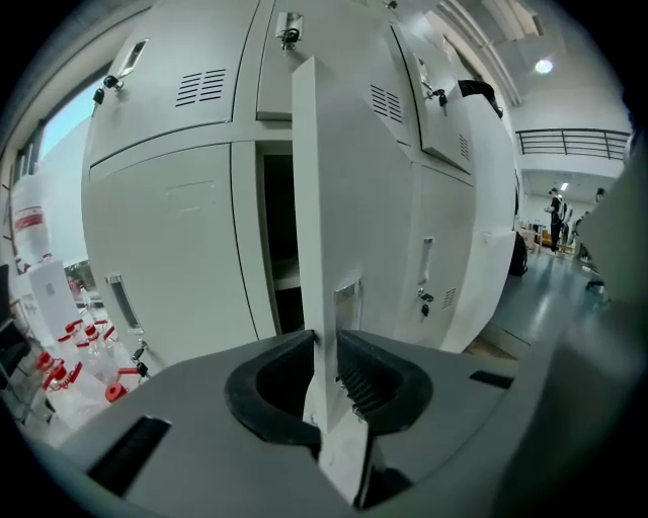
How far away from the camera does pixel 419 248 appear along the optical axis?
0.941 feet

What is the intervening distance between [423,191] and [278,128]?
0.28m

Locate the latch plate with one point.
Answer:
[348, 303]

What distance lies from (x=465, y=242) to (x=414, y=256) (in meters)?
0.25

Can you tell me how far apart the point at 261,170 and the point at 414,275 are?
339mm

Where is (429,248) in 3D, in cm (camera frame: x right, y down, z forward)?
(23.7, -1.7, 30.0)

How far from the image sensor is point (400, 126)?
0.21 meters

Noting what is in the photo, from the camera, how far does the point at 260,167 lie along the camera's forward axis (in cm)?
17.3

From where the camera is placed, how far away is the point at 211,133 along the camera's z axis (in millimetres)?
136

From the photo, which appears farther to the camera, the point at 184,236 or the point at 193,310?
the point at 193,310

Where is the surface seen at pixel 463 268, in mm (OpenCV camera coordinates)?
(446, 40, 386)

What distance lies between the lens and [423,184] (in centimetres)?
25.6

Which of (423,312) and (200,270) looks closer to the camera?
(200,270)

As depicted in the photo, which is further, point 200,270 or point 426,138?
point 426,138

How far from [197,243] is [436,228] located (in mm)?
447

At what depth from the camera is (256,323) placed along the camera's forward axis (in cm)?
22.7

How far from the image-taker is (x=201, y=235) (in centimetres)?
16.9

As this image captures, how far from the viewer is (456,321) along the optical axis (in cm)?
44.6
